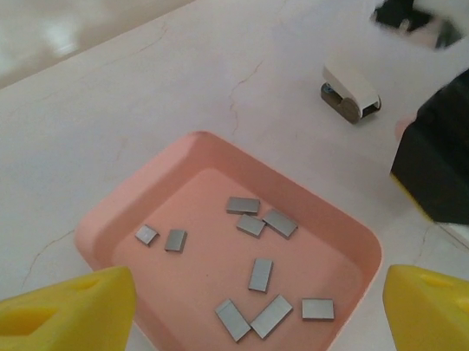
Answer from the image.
In this picture, the pink tray near (331, 258) is left of the gripper or right? -> right
Project the fingertip-to-pink tray near (331, 258) vector onto the approach axis: how long is it? -> 11.8 cm
